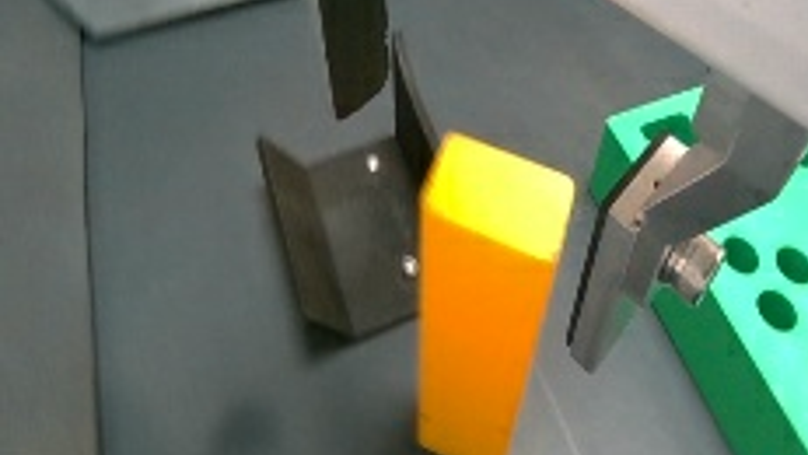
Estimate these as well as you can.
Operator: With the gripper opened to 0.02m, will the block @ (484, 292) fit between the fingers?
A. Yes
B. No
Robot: B
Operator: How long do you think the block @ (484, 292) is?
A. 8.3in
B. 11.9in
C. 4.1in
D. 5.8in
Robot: D
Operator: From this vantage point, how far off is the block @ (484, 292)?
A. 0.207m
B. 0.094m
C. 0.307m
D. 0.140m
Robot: A
